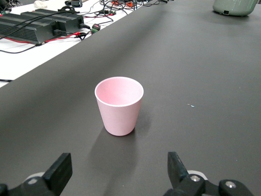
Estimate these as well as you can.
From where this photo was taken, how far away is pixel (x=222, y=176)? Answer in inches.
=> 9.4 inches
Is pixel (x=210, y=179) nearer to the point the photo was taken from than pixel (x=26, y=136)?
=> yes
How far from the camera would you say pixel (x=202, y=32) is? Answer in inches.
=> 30.1 inches
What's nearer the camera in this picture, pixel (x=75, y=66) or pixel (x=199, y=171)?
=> pixel (x=199, y=171)
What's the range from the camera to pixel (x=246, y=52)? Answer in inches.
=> 23.6 inches
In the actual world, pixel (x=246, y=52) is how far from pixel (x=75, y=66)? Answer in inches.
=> 23.7 inches
